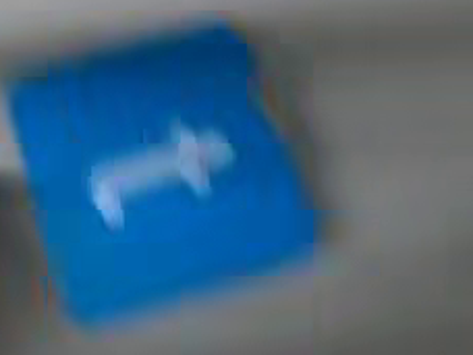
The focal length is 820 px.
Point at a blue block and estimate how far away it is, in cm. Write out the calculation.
Location: (169, 192)
Endpoints: (123, 46), (198, 290)
Apparent size = √((198 - 123)² + (290 - 46)²) = 255 px
Real size ≈ 2.9 cm
Depth = focal length · real size / apparent size = 820 · 2.9 / 255 = 9.3 cm
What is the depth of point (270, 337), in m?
0.099
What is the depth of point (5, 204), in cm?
10.4
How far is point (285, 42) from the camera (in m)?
0.106
